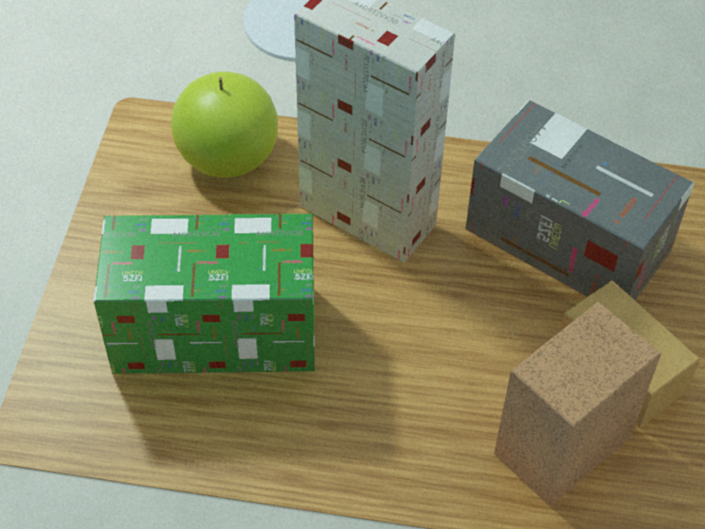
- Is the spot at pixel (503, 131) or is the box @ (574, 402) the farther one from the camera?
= spot at pixel (503, 131)
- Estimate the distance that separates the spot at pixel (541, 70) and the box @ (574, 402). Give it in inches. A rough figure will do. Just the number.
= 14
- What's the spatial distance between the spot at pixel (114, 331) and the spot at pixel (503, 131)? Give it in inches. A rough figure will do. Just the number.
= 11
